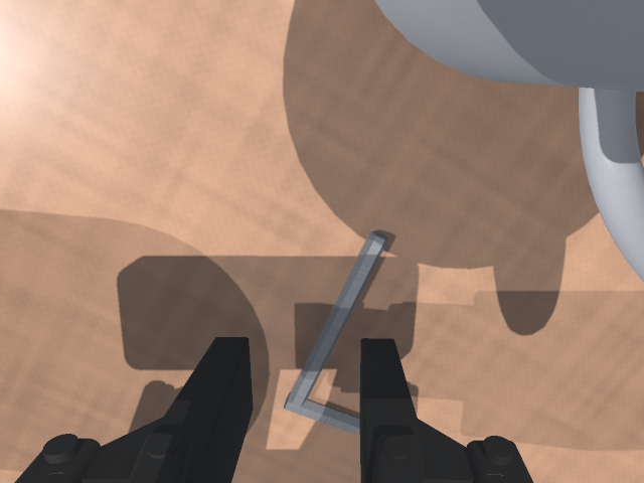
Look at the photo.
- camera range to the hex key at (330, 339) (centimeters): 13.1
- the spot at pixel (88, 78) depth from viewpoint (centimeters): 11.7
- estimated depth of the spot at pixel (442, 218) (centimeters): 12.5
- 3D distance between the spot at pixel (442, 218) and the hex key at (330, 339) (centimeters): 4.2
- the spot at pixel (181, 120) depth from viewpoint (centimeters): 11.9
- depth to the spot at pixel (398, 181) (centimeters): 12.2
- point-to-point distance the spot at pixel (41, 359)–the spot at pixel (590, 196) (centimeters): 14.8
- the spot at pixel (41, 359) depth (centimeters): 14.1
